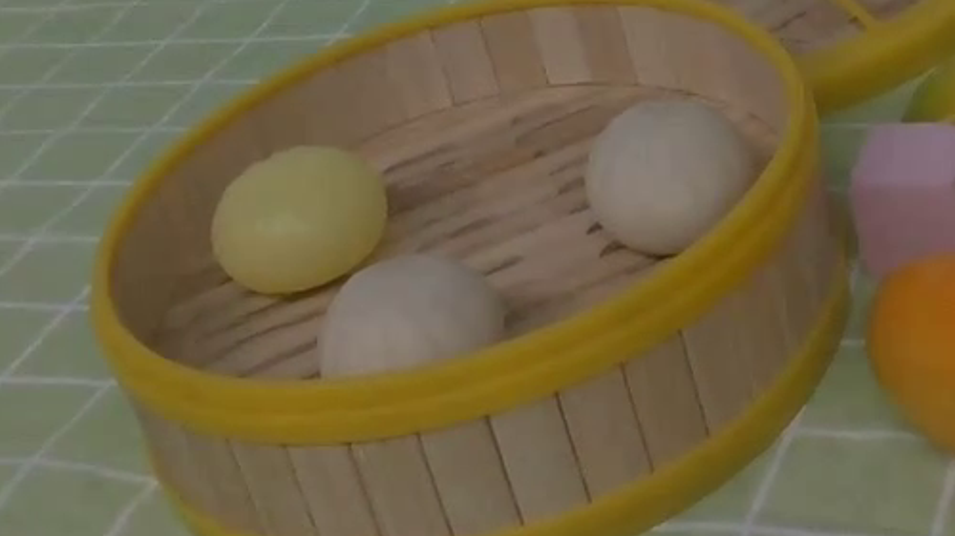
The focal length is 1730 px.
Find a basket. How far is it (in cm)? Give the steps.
Position in the image: (417, 481)
Edge pixels: (142, 425), (818, 161)
Span in pixels = sqrt((818 - 142)**2 + (425 - 161)**2) = 726 px
True span ~ 20.2 cm
Distance from the camera = focal length * true span / span in pixels = 1730 * 20.2 / 726 = 48.1 cm
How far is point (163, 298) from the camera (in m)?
0.531
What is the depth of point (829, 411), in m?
0.492
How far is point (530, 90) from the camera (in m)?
0.616
